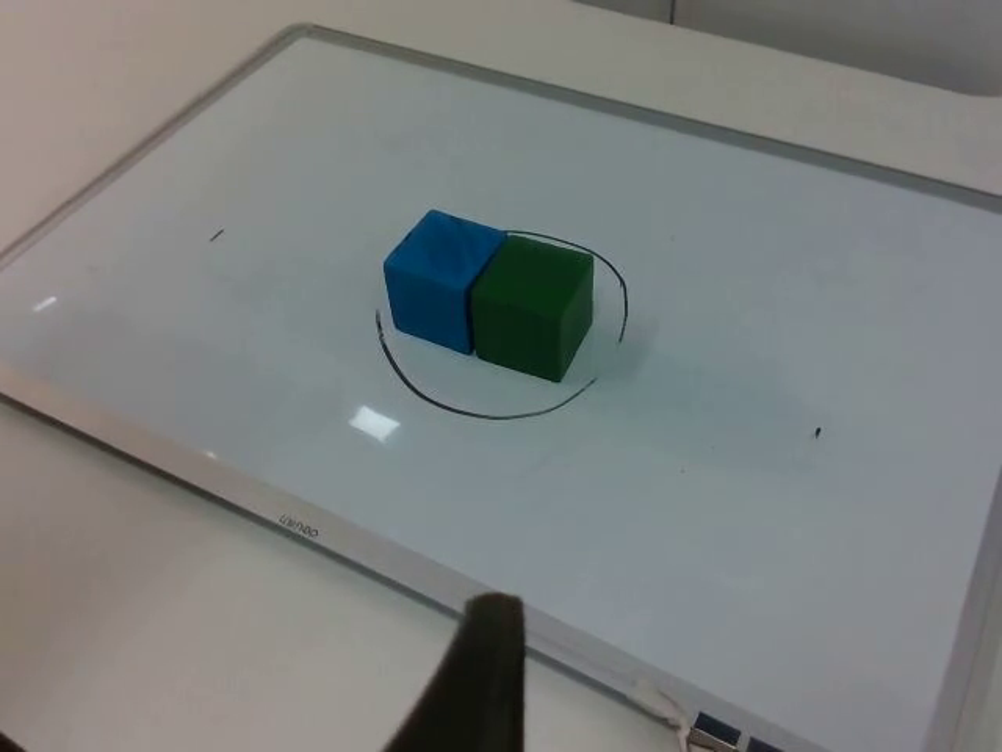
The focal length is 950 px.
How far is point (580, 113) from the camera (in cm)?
65.7
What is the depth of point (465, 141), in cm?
64.6
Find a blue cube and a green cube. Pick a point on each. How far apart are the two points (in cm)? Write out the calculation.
Blue cube: at (432, 270), depth: about 48.6 cm
Green cube: at (529, 298), depth: about 46.9 cm
Difference across the image: about 5.2 cm
Depth difference = 48.6 - 46.9 = 1.7 cm
Distance = sqrt(difference across the image^2 + depth difference^2) = sqrt(5.2^2 + 1.7^2) = 5.5 cm
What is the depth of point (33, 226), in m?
0.620
